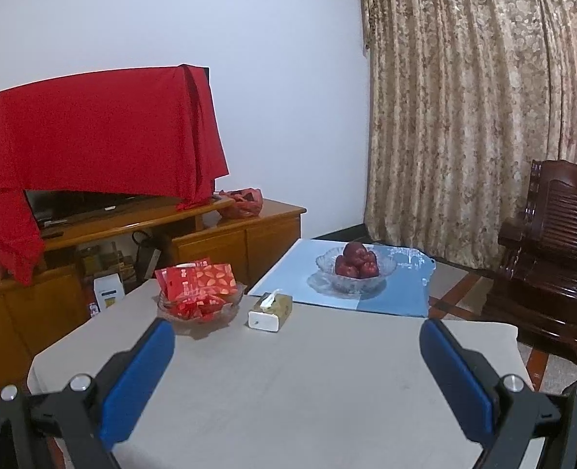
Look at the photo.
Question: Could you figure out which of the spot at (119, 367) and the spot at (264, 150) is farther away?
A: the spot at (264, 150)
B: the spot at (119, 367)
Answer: A: the spot at (264, 150)

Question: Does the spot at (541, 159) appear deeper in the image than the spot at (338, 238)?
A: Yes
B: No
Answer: B: No

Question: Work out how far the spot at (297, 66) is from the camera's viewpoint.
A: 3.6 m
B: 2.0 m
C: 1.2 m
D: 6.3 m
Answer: B: 2.0 m

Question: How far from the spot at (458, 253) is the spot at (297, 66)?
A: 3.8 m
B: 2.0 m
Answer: B: 2.0 m

